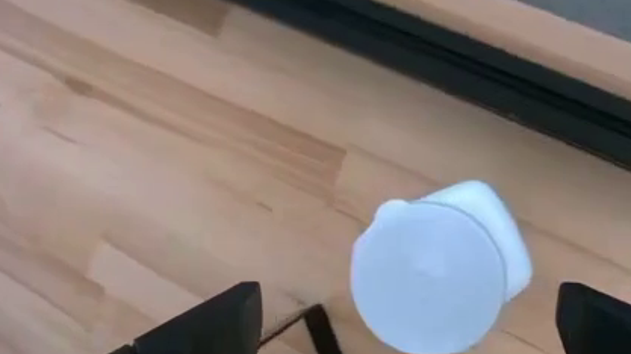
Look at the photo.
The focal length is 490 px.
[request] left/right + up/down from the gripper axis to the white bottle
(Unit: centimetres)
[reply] right: 0.7 cm; up: 0.4 cm
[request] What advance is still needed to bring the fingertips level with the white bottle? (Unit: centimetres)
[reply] approximately 1.2 cm
